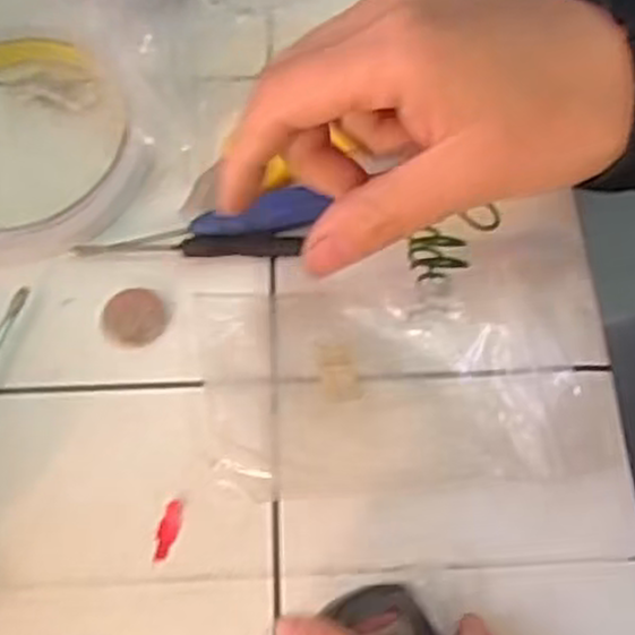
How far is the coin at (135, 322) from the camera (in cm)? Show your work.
Opposite edges: (100, 318), (170, 318)
Actual span ≈ 2.2 cm
Span in pixels = 170 - 100 = 70 px
Focal length ≈ 880 px
Depth = focal length × actual span / span in pixels = 880 × 2.2 / 70 = 27.7 cm
